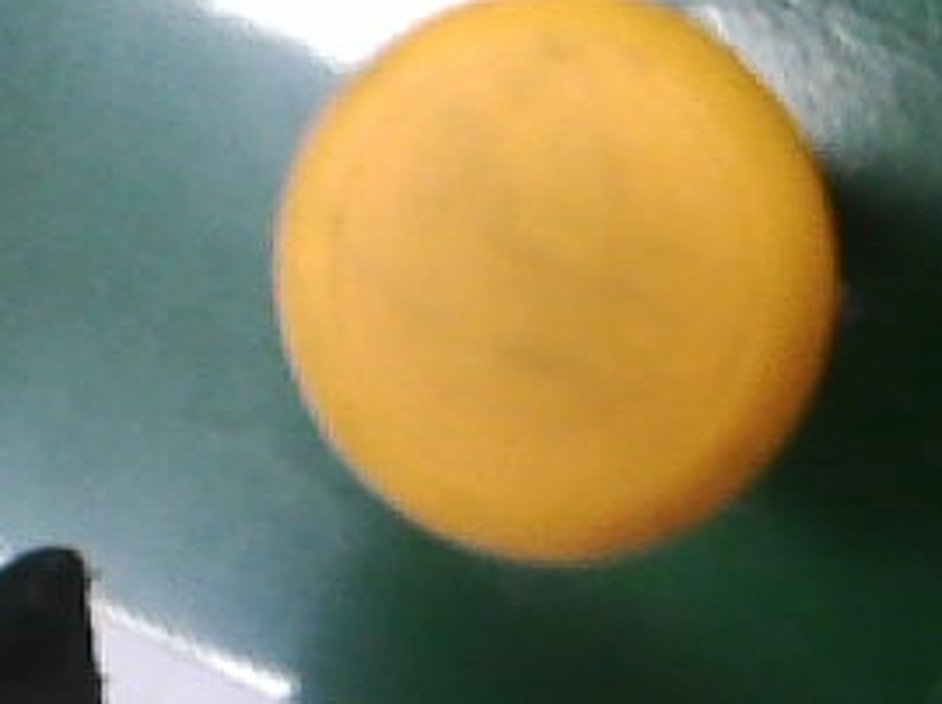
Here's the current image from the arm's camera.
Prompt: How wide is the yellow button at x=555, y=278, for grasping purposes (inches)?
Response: 1.6 inches

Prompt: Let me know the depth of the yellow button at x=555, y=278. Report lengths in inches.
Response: 4.7 inches

